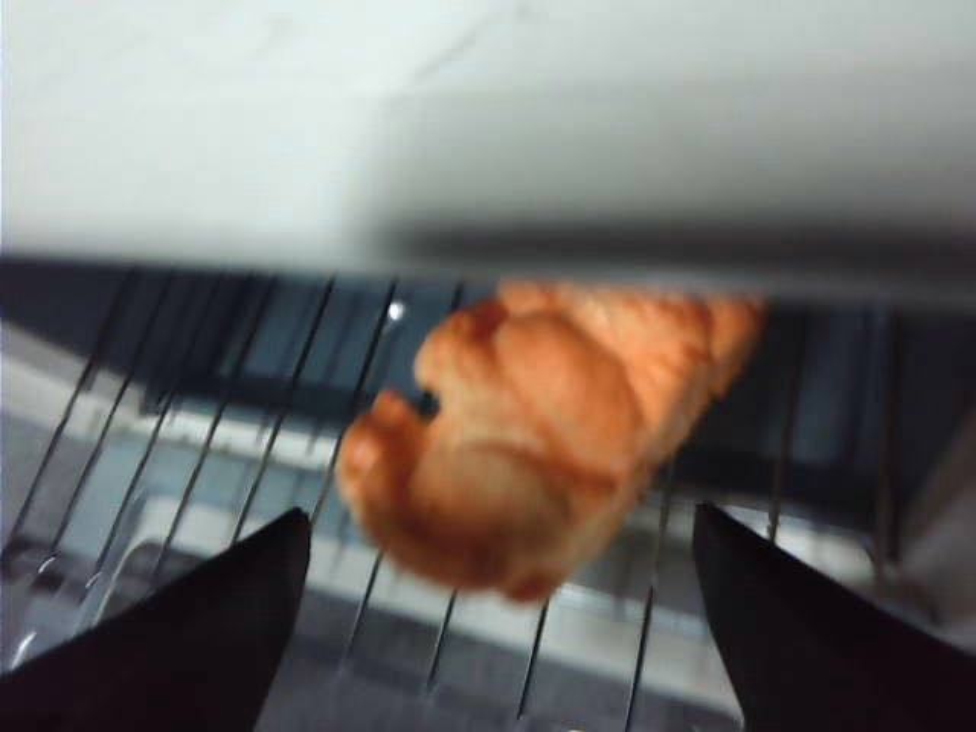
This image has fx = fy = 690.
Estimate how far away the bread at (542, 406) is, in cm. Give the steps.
Real span ≈ 5.2 cm
Edges: (437, 325), (647, 487)
Apparent span = sqrt((647 - 437)^2 + (487 - 325)^2) = 265 px
Distance = focal length * real span / apparent span = 690 * 5.2 / 265 = 13.5 cm
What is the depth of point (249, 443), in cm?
24.9
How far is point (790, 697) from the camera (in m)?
0.090
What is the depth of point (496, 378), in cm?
12.5
